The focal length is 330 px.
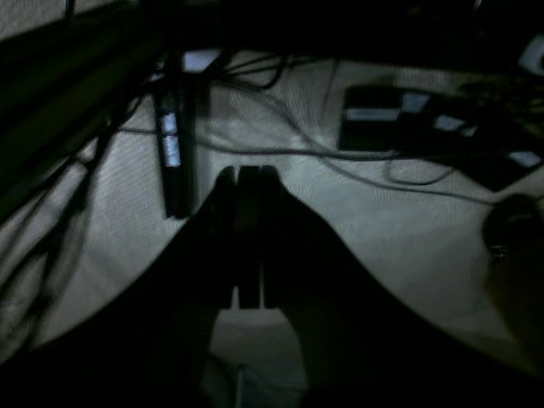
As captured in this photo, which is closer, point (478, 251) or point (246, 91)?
point (246, 91)

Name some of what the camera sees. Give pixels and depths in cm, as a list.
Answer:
- black power strip [172,149]: 60.3 cm

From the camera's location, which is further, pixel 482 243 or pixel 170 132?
pixel 482 243

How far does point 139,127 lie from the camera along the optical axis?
652 millimetres

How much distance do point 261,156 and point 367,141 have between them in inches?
8.22

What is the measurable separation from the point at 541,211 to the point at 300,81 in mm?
630

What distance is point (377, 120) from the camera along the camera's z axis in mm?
609

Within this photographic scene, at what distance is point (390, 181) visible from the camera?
70.5cm

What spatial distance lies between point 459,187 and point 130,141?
692 mm

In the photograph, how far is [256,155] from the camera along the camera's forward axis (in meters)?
0.676

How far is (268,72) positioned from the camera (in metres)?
0.574

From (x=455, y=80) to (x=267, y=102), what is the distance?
1.057ft

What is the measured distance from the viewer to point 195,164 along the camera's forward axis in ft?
2.199

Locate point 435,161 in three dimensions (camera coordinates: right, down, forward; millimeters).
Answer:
(326, -85, 659)

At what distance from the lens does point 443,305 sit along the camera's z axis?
96.7 cm

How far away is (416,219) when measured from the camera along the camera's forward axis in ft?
2.515

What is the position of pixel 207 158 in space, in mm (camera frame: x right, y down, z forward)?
(-130, -92, 680)
